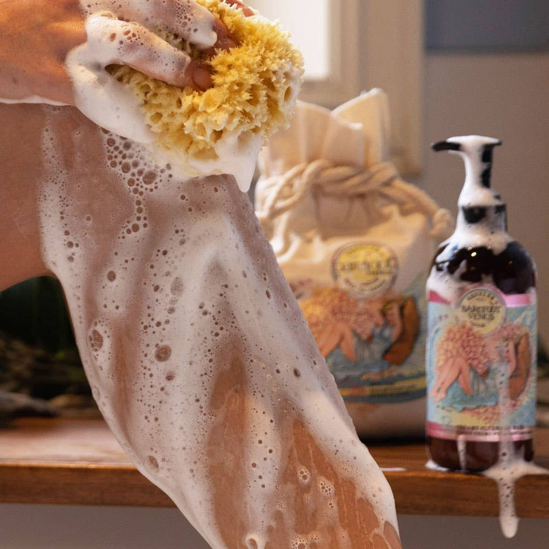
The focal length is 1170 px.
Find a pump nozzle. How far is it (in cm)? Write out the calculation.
Location: (473, 155)
Edge pixels: (450, 137), (491, 170)
Size in the image = sqrt((491 - 450)^2 + (170 - 137)^2) = 53 px
Physical size ≈ 3.1 cm
Distance from the camera = focal length * physical size / size in the image = 1170 * 3.1 / 53 = 68.4 cm
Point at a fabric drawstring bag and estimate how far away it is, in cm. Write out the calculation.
Location: (354, 254)
Edge pixels: (321, 108), (398, 435)
Size in the image = sqrt((398 - 321)^2 + (435 - 108)^2) = 336 px
Physical size ≈ 22.1 cm
Distance from the camera = focal length * physical size / size in the image = 1170 * 22.1 / 336 = 77.0 cm
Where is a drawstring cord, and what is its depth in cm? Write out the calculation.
Location: (350, 188)
Edge pixels: (266, 181), (450, 213)
Size in the image = sqrt((450 - 266)^2 + (213 - 181)^2) = 187 px
Physical size ≈ 12.4 cm
Distance from the camera = focal length * physical size / size in the image = 1170 * 12.4 / 187 = 77.6 cm
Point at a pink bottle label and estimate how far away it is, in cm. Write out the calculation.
Location: (482, 364)
Edge pixels: (479, 440), (484, 285)
Size in the image = sqrt((484 - 479)^2 + (440 - 285)^2) = 155 px
Physical size ≈ 9.1 cm
Distance from the camera = focal length * physical size / size in the image = 1170 * 9.1 / 155 = 68.7 cm
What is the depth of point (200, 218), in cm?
50.0
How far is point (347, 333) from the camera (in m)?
0.758
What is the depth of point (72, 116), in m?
0.492
